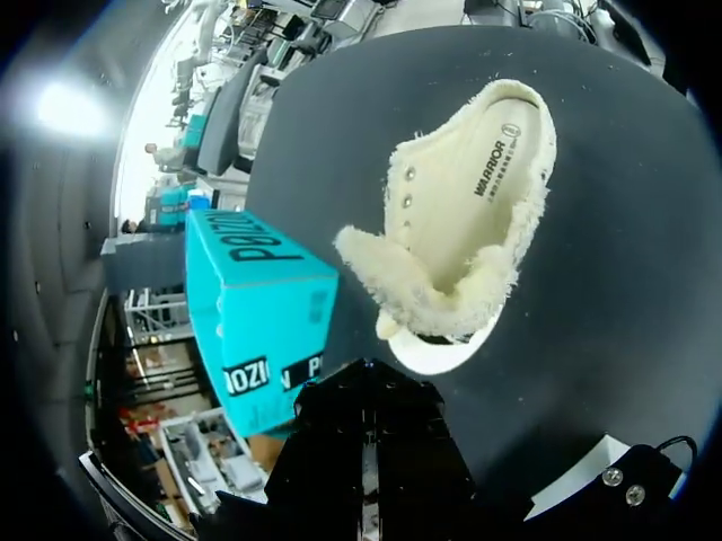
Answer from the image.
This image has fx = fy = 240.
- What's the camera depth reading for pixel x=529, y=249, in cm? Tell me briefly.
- It's 16.5 cm away.
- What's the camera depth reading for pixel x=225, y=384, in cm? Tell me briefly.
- It's 36.6 cm away.
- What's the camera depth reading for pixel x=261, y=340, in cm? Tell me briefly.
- It's 25.5 cm away.
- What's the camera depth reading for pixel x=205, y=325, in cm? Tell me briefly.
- It's 49.2 cm away.
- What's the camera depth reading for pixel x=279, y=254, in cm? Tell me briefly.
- It's 31.4 cm away.
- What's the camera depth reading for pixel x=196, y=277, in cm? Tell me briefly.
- It's 50.1 cm away.
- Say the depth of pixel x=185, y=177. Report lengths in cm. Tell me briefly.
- Maybe 349.2 cm.
